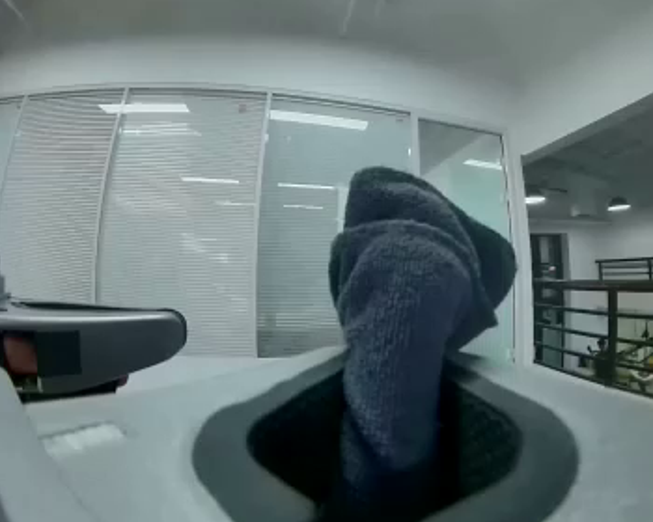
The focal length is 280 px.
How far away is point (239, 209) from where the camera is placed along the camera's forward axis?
192.0 centimetres

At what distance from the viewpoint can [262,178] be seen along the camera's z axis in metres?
1.94

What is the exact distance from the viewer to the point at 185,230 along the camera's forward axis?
73.69 inches

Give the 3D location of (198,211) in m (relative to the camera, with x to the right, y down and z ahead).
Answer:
(-0.876, -0.312, 1.886)

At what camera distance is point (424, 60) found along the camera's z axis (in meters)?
2.14

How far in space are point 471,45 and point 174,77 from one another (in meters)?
2.92

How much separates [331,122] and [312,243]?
944mm

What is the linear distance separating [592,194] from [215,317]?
16.495ft

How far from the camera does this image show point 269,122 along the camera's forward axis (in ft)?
6.38

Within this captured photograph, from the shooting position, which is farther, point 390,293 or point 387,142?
point 387,142

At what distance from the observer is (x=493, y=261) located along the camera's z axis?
4.22 inches

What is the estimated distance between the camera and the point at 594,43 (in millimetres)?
1167

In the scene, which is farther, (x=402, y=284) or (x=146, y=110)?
(x=146, y=110)

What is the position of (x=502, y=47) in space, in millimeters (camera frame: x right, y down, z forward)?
(1941, -2407, 2223)

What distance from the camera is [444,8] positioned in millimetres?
2087

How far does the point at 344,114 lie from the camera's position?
202.8cm

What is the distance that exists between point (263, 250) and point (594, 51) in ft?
9.82

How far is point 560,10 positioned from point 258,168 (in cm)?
303.0

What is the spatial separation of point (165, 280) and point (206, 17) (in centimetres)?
218.3

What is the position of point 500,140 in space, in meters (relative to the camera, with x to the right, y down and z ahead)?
(1.759, -1.198, 2.340)

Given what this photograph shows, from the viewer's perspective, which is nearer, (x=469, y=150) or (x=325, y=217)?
(x=325, y=217)
